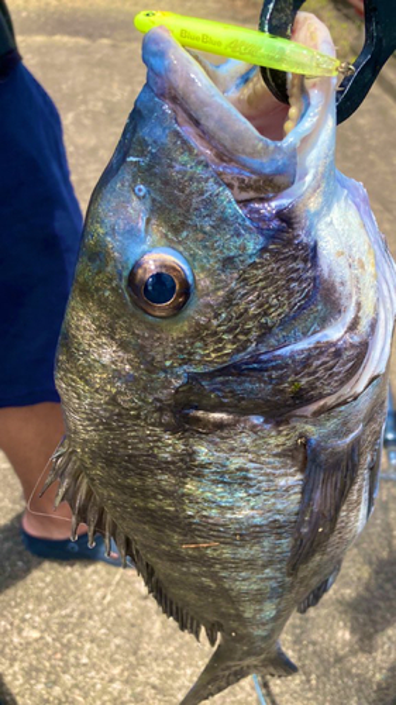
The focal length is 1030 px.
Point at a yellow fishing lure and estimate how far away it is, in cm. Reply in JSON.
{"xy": [240, 44], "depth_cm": 34.1}
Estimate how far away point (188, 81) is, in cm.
34.8
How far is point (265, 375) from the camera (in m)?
0.390
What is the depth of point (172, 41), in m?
0.346
